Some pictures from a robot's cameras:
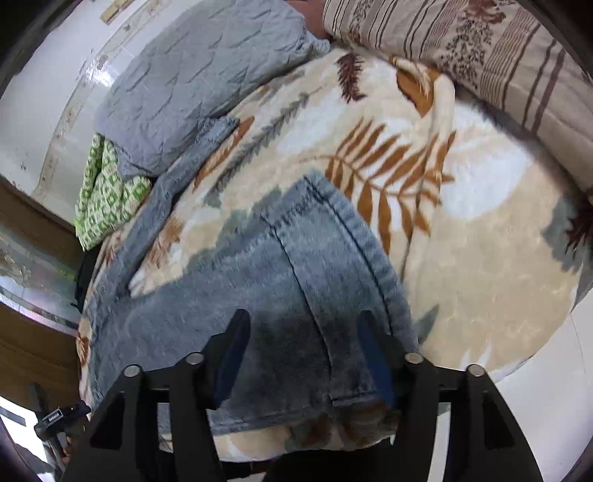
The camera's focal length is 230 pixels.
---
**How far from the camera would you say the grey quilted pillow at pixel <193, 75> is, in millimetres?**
367 mm

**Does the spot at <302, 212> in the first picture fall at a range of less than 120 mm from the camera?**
no

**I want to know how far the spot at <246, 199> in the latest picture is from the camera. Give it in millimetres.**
253 mm

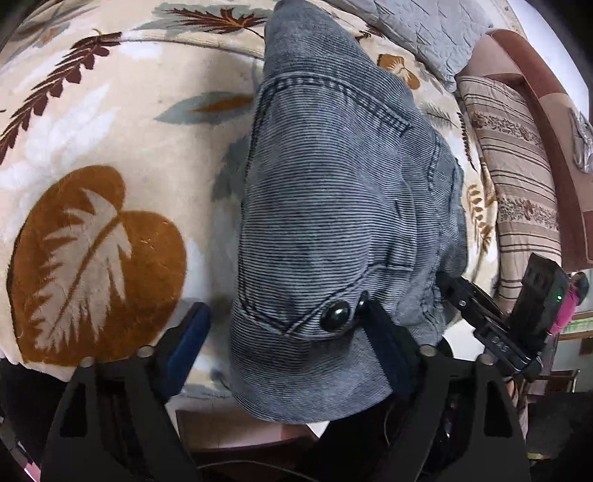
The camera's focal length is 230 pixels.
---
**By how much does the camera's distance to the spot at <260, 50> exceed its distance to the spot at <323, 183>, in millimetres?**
82 mm

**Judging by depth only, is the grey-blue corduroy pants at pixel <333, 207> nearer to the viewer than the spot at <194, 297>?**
yes

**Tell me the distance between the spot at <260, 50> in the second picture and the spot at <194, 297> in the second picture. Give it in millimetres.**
223 mm

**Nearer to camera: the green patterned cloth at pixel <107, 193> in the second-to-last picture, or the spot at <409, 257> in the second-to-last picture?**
the spot at <409, 257> in the second-to-last picture

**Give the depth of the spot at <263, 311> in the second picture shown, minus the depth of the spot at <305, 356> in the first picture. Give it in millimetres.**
-50 mm

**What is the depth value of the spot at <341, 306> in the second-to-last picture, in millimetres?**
138 mm

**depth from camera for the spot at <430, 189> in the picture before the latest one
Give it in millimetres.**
130 mm

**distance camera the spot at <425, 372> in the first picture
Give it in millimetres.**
64 mm

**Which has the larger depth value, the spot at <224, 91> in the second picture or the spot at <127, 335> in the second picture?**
the spot at <224, 91> in the second picture

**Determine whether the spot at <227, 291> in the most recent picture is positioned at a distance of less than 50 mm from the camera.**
no

